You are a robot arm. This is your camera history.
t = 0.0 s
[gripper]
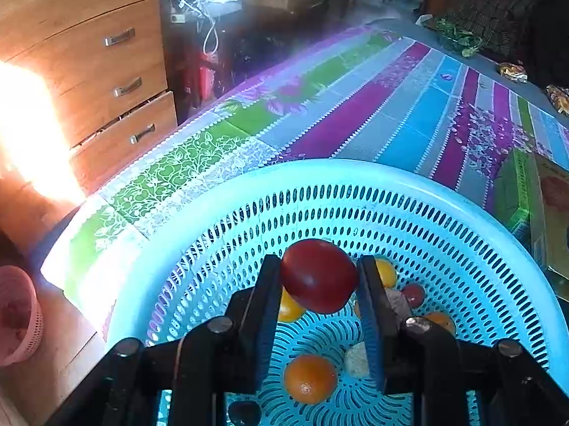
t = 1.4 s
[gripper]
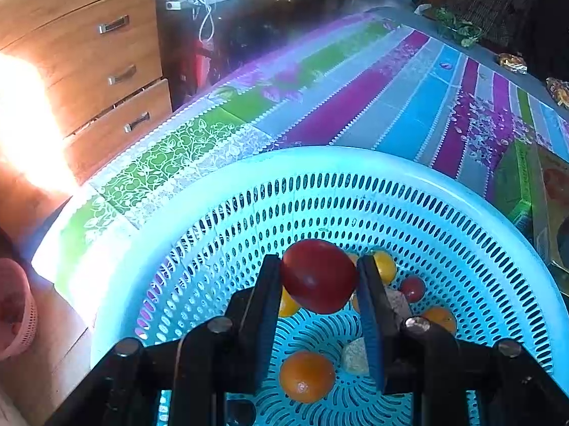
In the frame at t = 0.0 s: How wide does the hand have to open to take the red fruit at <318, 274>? 1 inch.
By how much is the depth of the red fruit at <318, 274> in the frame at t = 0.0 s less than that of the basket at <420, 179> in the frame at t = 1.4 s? 7 inches.
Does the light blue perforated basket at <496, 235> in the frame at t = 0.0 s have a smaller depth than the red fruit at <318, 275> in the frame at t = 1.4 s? No.
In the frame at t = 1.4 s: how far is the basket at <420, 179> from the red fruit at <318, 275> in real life 8 inches.
